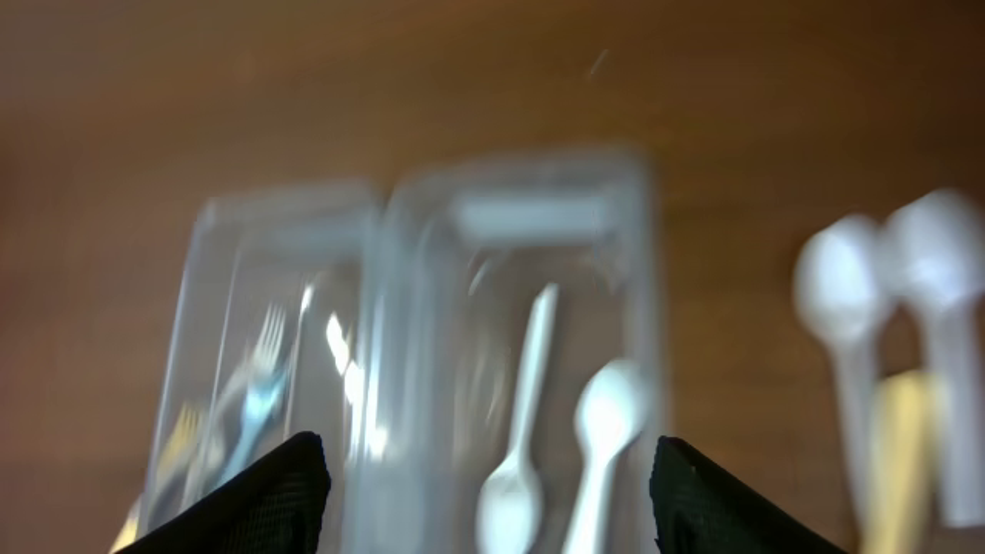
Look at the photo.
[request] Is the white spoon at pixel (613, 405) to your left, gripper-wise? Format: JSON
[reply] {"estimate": false}
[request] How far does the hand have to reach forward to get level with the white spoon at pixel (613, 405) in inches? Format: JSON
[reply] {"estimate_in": 5.9}
